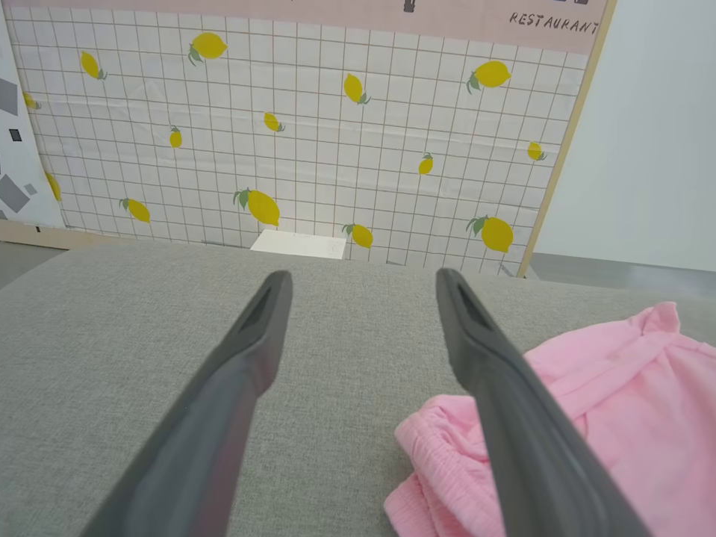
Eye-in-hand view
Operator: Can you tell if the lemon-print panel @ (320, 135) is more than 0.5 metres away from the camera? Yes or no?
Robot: Yes.
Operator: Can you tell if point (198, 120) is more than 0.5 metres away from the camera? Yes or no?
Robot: Yes.
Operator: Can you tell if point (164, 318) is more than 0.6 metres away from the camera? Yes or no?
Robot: No.
